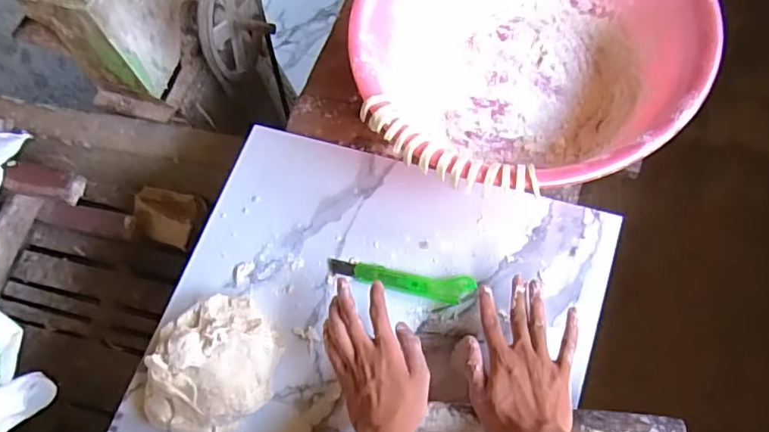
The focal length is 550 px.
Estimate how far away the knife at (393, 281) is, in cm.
64.2
